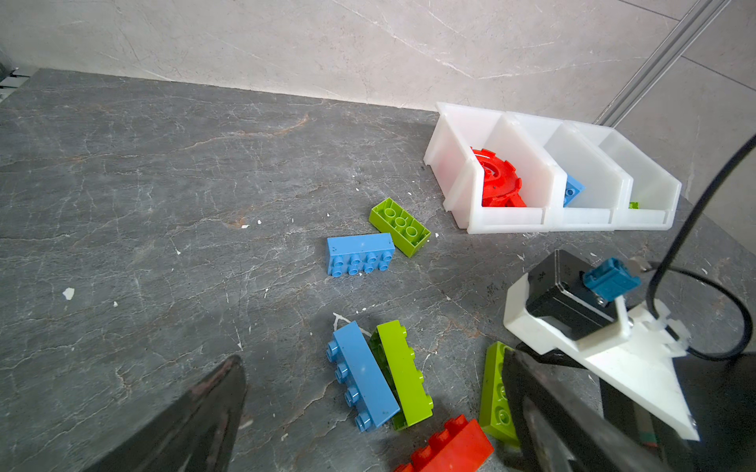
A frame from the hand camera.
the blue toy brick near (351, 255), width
Approximately 0.03 m
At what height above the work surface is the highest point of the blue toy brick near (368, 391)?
Approximately 0.03 m
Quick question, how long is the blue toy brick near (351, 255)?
Approximately 0.06 m
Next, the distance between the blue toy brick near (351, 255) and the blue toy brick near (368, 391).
Approximately 0.10 m
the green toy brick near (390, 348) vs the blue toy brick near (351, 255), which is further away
The blue toy brick
